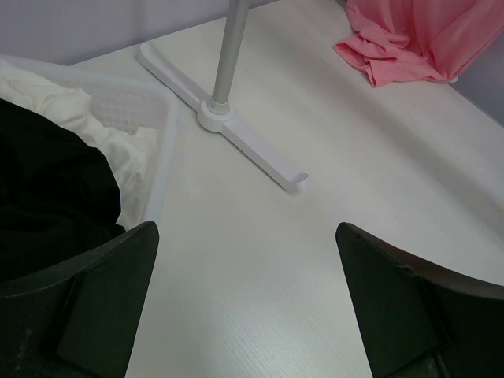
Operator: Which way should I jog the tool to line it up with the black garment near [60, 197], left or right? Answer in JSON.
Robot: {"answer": "left"}
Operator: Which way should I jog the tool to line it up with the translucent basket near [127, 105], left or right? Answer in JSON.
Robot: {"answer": "left"}
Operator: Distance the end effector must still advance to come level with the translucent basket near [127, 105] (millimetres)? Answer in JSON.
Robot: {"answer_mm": 253}
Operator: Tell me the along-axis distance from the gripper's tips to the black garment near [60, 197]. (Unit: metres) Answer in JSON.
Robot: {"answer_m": 0.091}
